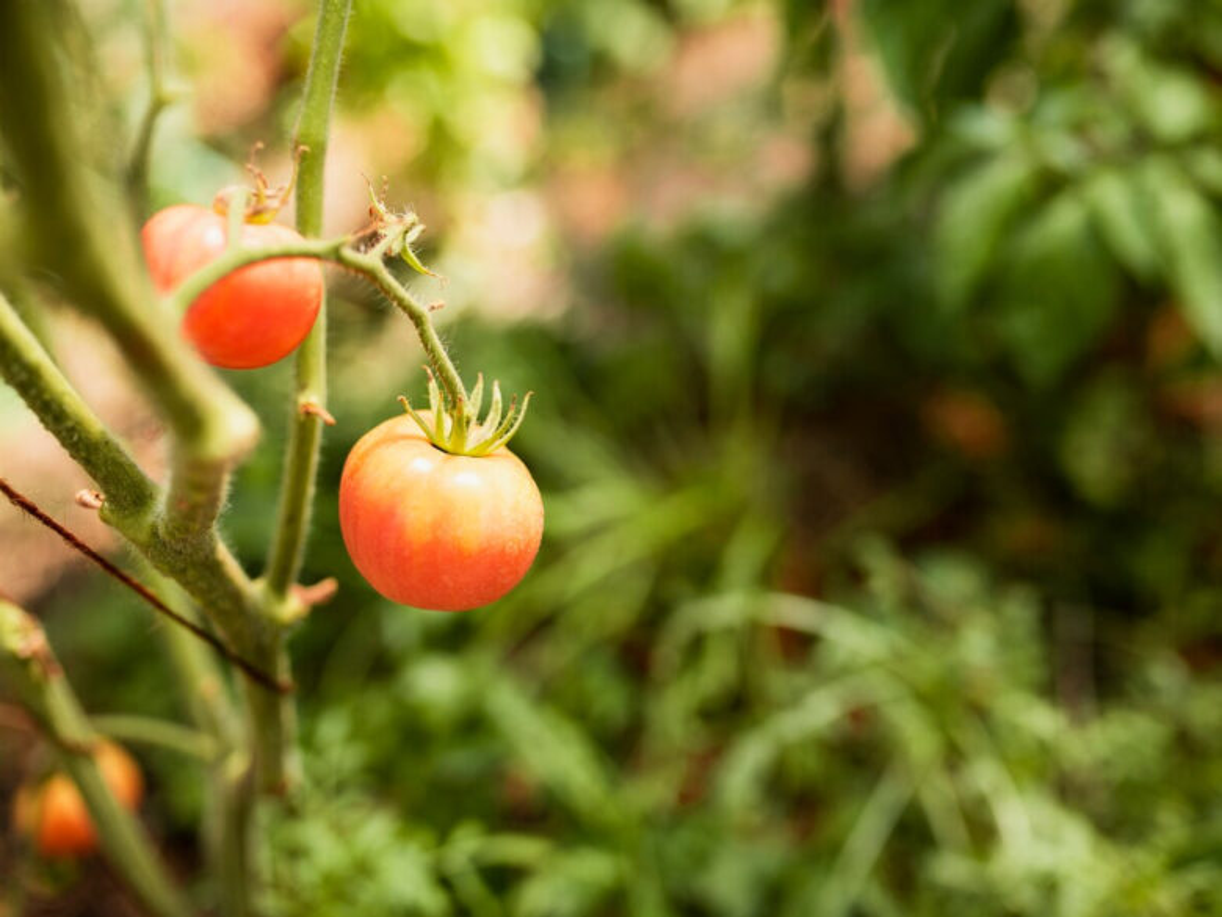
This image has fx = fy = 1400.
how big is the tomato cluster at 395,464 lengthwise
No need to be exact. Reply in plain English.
Around 15cm, longest side.
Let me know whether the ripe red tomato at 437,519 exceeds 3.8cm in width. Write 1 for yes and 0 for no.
1
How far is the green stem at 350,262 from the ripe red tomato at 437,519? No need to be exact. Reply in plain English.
About 8cm.
